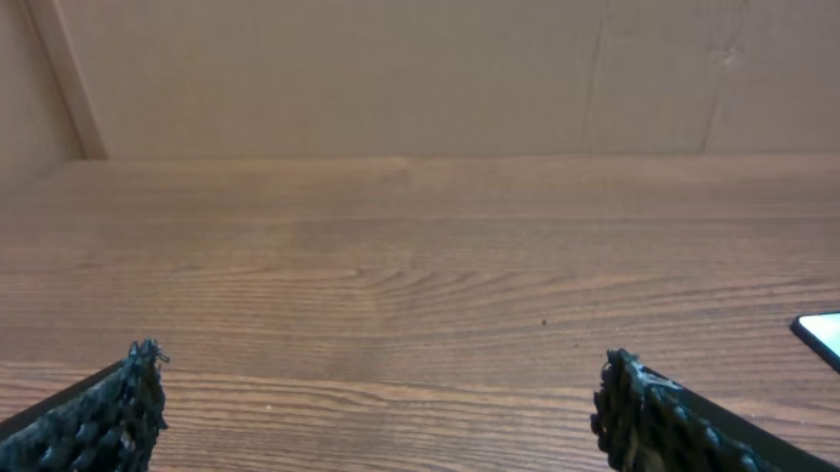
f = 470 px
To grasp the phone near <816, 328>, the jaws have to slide right.
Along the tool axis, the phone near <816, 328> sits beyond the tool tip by 17 cm.
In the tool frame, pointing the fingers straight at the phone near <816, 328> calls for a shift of 29 cm right and 13 cm down.
